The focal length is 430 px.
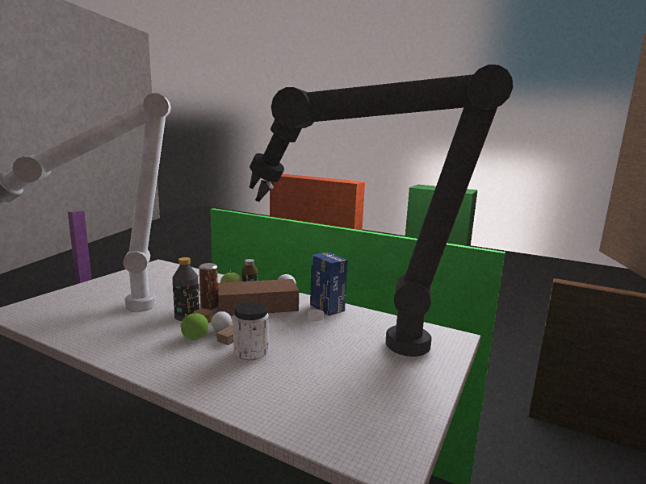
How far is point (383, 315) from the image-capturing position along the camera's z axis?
51.07 inches

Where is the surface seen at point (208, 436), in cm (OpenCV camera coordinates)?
(-50.9, 86.9, 189.8)

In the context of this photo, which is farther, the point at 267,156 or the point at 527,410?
the point at 527,410

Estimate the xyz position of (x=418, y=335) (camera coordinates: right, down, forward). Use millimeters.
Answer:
(242, 236, 1076)

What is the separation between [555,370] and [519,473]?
514 millimetres

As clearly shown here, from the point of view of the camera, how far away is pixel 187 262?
1.188 m

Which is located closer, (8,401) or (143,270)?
(143,270)

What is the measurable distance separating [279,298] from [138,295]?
1.365ft

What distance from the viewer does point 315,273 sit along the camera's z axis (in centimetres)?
130.4

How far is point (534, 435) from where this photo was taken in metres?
1.986

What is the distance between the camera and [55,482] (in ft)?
5.338

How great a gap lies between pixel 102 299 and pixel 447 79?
117.1cm

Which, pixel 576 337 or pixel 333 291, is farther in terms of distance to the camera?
pixel 576 337

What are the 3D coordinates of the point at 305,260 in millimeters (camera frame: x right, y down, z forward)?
(-74, 80, 1803)

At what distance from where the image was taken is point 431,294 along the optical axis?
1.572m

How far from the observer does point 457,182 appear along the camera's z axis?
95.7 centimetres

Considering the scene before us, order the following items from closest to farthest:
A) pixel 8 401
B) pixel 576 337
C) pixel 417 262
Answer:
1. pixel 417 262
2. pixel 576 337
3. pixel 8 401

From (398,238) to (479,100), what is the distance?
29.55 inches

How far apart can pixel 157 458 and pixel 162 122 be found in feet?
4.549

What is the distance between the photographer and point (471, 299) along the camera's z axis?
59.34 inches

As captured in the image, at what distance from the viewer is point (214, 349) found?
105.9cm

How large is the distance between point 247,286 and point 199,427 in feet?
3.365

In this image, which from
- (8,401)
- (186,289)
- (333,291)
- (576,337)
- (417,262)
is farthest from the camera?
(8,401)
